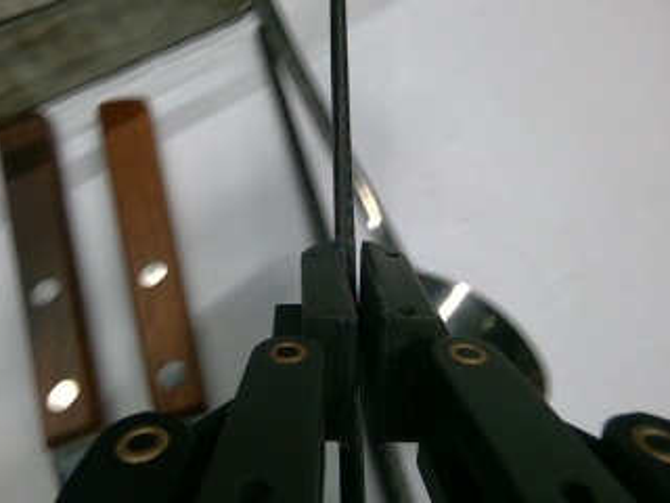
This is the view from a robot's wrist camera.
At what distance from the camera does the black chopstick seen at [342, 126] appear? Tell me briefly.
I'd estimate 119mm.
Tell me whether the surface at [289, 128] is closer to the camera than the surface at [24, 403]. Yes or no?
no
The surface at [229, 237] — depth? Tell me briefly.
I'd say 137mm.
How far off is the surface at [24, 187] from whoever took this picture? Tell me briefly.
The camera is 122mm from the surface at [24, 187].
